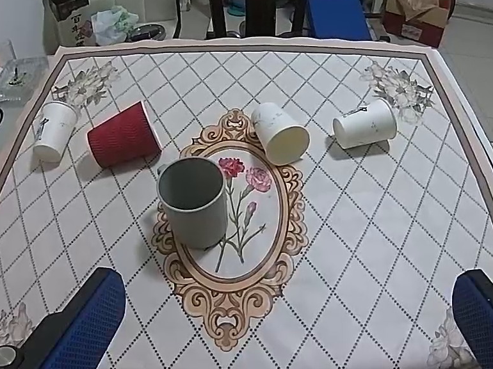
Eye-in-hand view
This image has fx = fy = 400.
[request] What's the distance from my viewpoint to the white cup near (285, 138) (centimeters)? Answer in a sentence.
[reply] The white cup near (285, 138) is at a depth of 58.2 cm.
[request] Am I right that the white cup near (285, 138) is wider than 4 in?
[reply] nope
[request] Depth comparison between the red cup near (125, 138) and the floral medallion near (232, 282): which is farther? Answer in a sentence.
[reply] In terms of distance to the camera, between the red cup near (125, 138) and the floral medallion near (232, 282) the larger belongs to the red cup.
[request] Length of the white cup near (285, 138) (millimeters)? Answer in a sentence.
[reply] End to end, the white cup near (285, 138) spans about 101 mm.
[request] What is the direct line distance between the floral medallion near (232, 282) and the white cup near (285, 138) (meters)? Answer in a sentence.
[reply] A string stretched from the floral medallion near (232, 282) to the white cup near (285, 138) would measure 0.223 m.
